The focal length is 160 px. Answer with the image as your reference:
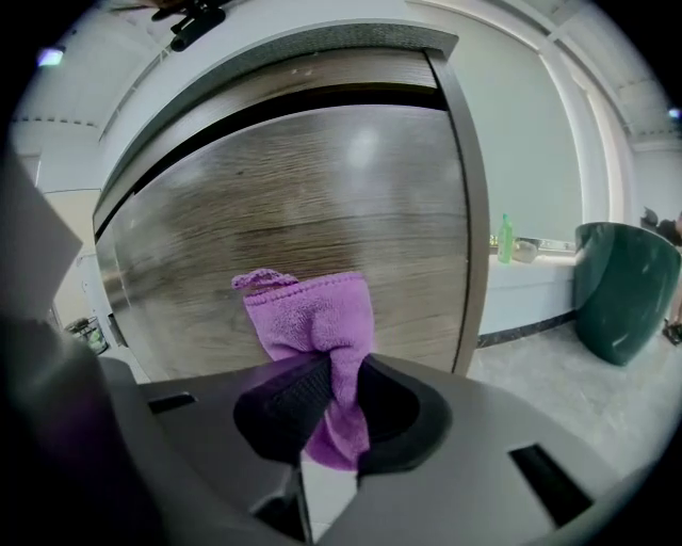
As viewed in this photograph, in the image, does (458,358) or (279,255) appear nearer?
(279,255)

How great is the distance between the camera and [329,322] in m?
0.093

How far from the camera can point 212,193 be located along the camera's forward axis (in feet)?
0.291

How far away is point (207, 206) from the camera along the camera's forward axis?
9.0cm

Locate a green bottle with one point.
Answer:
[506, 238]

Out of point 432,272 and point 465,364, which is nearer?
point 432,272

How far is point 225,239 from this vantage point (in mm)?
96

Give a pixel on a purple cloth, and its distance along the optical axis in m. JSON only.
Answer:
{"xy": [309, 321], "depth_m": 0.097}

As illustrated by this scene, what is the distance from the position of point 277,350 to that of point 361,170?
5.28 inches

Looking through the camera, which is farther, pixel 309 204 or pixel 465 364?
pixel 465 364

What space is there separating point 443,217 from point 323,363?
12.1cm

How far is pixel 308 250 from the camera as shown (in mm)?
100

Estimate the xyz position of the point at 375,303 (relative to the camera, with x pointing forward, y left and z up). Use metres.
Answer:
(0.108, -0.022, -0.022)

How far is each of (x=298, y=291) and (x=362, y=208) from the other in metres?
0.065

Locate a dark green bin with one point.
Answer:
(623, 288)

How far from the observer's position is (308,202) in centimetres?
9.3

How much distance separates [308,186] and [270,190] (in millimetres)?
25

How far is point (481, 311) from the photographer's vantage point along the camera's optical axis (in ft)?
0.370

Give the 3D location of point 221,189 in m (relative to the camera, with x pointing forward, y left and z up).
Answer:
(0.089, 0.084, 0.057)

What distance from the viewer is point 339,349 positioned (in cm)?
9.1
